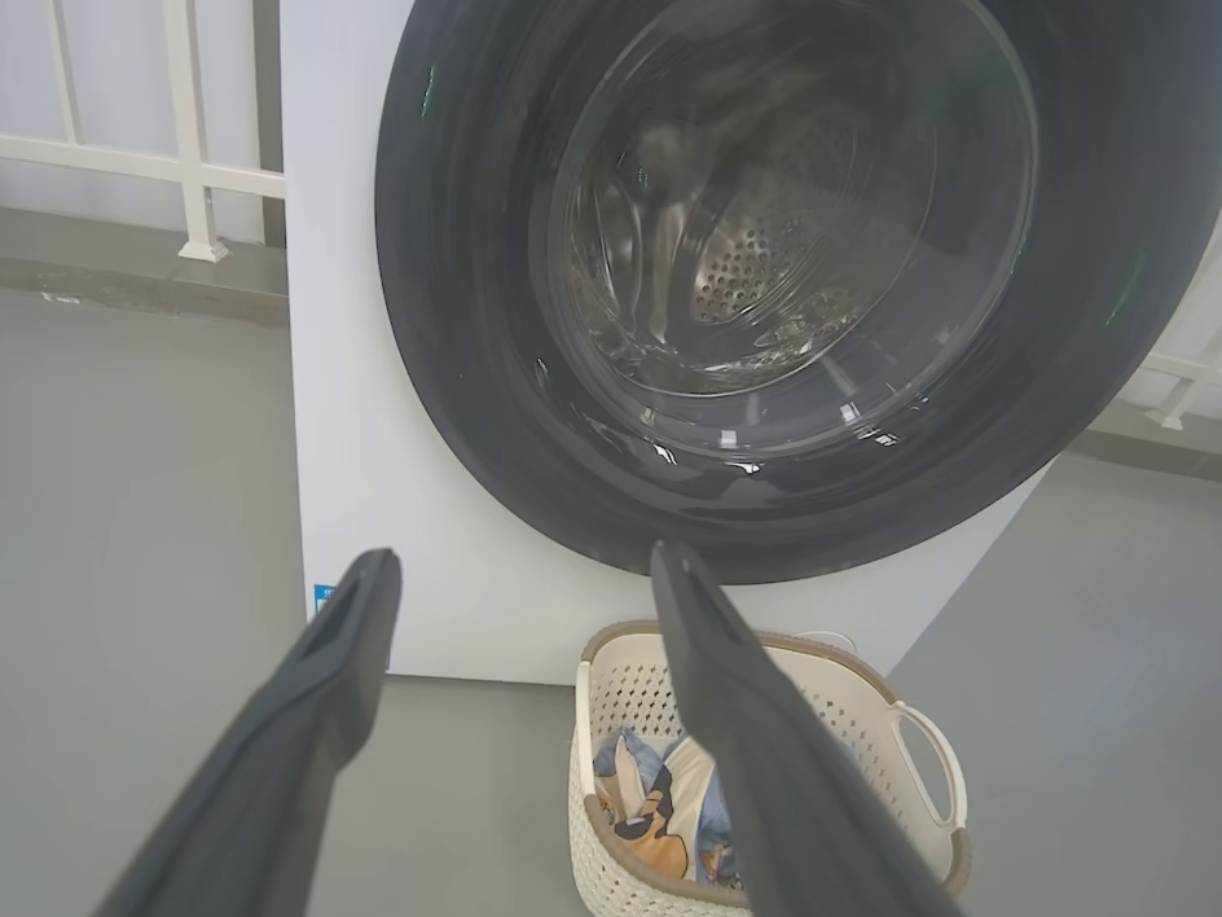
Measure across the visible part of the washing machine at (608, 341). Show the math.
Real span ≈ 53.3 cm
Edges: (291, 341), (1152, 341)
Span in the image = 1152 - 291 = 861 px
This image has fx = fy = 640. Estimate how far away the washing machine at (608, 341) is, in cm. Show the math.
Distance = focal length * real span / span in the image = 640 * 53.3 / 861 = 39.6 cm
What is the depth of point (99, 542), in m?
0.68
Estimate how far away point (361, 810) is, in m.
0.52
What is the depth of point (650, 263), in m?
0.43
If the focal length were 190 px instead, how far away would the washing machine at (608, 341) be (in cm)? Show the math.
Distance = focal length * real span / span in the image = 190 * 53.3 / 861 = 11.8 cm
